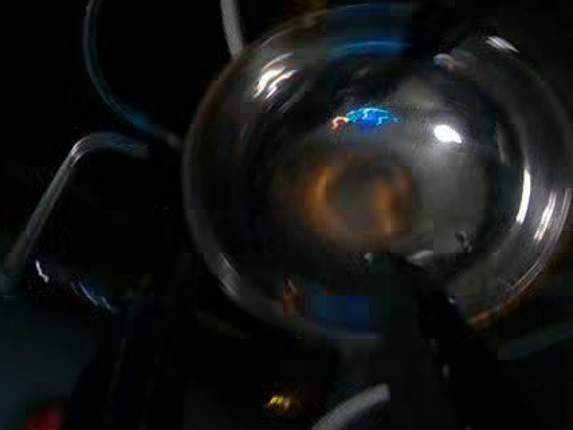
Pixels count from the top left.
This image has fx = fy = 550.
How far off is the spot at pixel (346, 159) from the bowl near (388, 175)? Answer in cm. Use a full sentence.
The bowl near (388, 175) and the spot at pixel (346, 159) sit about 1.9 cm from each other.
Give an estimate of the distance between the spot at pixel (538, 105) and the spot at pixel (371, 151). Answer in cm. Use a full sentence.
A straight line from the spot at pixel (538, 105) to the spot at pixel (371, 151) would be 6.8 cm long.
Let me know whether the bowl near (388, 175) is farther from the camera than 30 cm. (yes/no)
No.
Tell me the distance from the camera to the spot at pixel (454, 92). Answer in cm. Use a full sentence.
The distance from the camera to the spot at pixel (454, 92) comes out to 23.3 cm.
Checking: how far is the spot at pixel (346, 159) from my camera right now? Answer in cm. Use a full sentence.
The spot at pixel (346, 159) is at a depth of 23.6 cm.
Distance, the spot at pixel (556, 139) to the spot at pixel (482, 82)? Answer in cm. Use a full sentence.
In the real scene, the spot at pixel (556, 139) and the spot at pixel (482, 82) are separated by 3.6 cm, point to point.
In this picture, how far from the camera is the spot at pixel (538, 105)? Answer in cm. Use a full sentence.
The depth at the spot at pixel (538, 105) is 22.4 cm.
